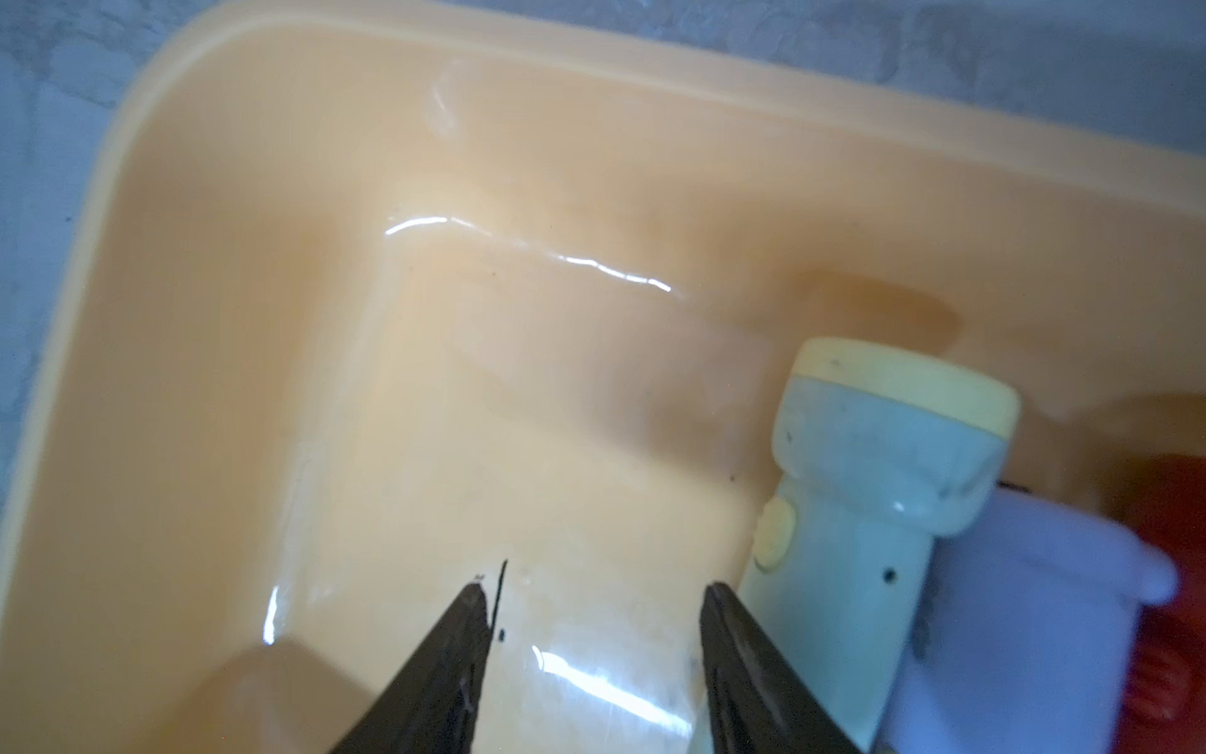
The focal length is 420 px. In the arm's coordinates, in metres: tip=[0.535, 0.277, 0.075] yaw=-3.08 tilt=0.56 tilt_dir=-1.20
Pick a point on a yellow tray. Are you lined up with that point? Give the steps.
Yellow tray: at (467, 255)
Where the gripper would land: (625, 545)
Gap right in the image ≈ -0.056 m
Gap up in the image ≈ 0.094 m
Image right, in the arm's axes = (cos(yaw), sin(yaw)) = (cos(-3.08), sin(-3.08)) = (-0.998, -0.062)
Image up, in the arm's axes = (-sin(yaw), cos(yaw)) = (0.062, -0.998)
Move = gap right × image right + gap up × image up = -0.056 × (-0.998, -0.062) + 0.094 × (0.062, -0.998) = (0.062, -0.090) m
Target = tip + move = (0.535, 0.277) + (0.062, -0.090) = (0.597, 0.187) m
Length of the move = √(0.062² + (-0.090)²) = 0.109 m
Lined up (within 0.02 m)? 0.109 ≥ 0.02, so no
